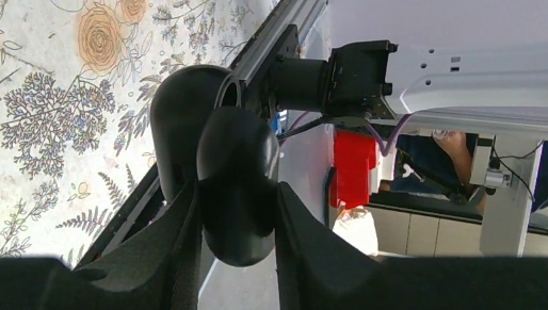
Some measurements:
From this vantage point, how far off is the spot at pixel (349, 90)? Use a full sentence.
The z-distance from the camera to the spot at pixel (349, 90) is 490 mm.
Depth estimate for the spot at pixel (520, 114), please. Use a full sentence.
The distance from the camera to the spot at pixel (520, 114) is 751 mm.
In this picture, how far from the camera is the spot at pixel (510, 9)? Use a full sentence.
Seen from the camera, the spot at pixel (510, 9) lies at a depth of 731 mm.
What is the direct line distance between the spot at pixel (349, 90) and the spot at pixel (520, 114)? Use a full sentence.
The distance of the spot at pixel (349, 90) from the spot at pixel (520, 114) is about 409 mm.
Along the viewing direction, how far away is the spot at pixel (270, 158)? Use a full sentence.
From the lens, the spot at pixel (270, 158) is about 129 mm away.
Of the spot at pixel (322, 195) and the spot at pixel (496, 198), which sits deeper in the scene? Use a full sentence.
Looking at the spot at pixel (322, 195) and the spot at pixel (496, 198), the one further back is the spot at pixel (496, 198).
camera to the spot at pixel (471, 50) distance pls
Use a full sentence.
The spot at pixel (471, 50) is at a depth of 441 mm.
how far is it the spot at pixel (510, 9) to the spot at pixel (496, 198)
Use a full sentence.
The real-world distance between the spot at pixel (510, 9) and the spot at pixel (496, 198) is approximately 529 mm.
